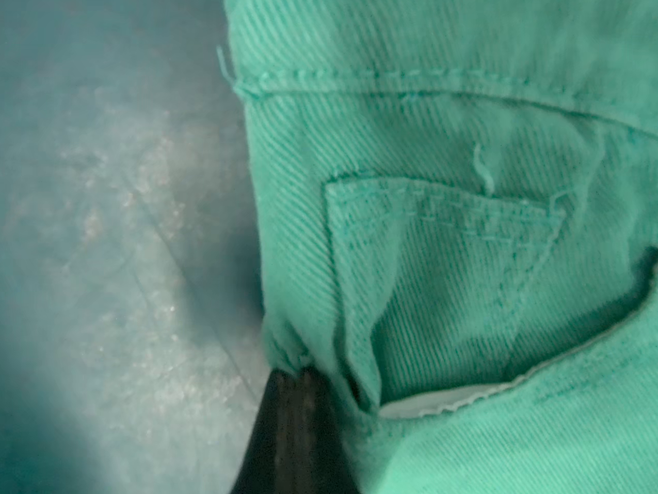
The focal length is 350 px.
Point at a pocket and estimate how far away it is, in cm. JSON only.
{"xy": [441, 253], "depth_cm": 8.2}
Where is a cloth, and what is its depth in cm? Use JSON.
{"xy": [516, 83], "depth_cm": 7.4}
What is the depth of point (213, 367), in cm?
9.5
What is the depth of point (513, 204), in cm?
7.8
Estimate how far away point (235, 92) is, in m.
0.078
